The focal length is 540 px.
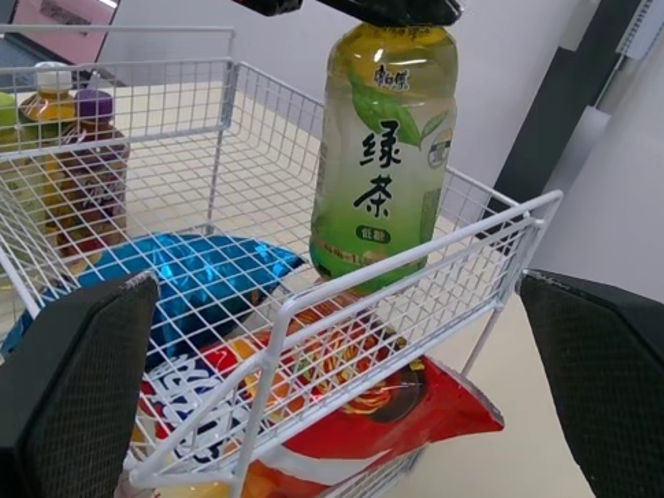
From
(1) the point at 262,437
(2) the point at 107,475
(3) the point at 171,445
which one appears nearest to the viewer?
(2) the point at 107,475

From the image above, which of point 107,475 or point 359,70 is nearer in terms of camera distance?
point 107,475

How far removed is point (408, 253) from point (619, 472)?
103mm

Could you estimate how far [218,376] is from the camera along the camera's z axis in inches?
10.33

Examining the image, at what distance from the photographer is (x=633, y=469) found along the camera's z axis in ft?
0.242

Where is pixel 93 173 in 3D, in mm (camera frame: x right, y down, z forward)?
(-179, -57, 391)

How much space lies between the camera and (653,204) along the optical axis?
26.77 inches

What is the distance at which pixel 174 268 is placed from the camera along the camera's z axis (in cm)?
32.6

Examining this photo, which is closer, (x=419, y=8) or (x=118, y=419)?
(x=118, y=419)

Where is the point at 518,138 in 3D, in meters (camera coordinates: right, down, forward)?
(0.259, -0.154, 0.760)

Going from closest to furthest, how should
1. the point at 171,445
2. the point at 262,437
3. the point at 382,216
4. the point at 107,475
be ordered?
the point at 107,475
the point at 171,445
the point at 262,437
the point at 382,216

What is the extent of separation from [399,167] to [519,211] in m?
0.051

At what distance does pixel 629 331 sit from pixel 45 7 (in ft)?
4.216

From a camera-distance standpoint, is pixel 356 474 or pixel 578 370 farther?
pixel 356 474

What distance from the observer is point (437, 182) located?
23.8 centimetres

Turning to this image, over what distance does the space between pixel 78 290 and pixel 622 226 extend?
75.6 centimetres

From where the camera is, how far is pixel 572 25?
662mm

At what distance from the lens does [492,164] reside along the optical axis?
2.683 ft

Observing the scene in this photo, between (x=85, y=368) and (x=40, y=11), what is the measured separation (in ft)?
4.162

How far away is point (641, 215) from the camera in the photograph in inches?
27.28

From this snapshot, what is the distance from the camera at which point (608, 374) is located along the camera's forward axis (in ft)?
0.257

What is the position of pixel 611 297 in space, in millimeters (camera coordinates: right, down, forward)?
(41, 7, 81)

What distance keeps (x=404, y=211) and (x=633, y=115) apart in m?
0.570
